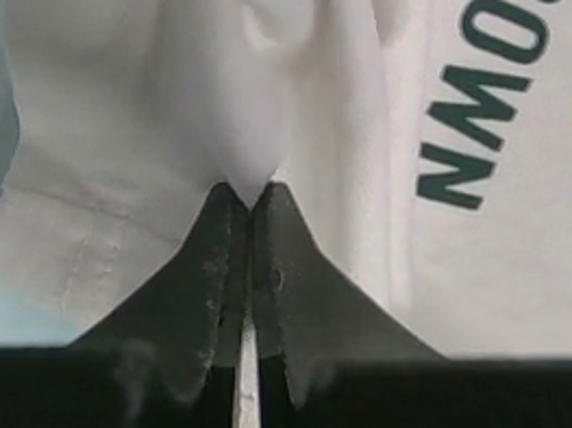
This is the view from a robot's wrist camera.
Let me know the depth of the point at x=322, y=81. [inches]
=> 6.5
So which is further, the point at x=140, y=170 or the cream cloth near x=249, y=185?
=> point at x=140, y=170
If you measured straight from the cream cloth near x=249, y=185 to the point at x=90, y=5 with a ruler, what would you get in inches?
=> 1.8
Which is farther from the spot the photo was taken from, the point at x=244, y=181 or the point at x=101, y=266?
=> point at x=101, y=266
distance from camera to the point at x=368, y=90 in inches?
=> 6.6
